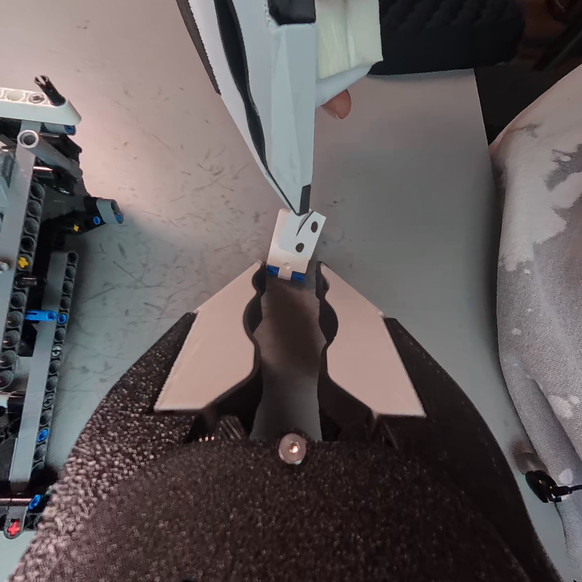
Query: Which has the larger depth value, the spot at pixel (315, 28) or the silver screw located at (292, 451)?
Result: spot at pixel (315, 28)
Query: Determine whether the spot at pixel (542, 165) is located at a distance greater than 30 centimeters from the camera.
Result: No.
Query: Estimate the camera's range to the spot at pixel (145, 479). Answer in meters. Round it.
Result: 0.05
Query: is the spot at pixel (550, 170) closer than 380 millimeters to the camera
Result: Yes.
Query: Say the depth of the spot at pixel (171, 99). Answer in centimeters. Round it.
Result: 18
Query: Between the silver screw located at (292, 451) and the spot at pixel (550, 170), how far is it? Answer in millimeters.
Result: 220
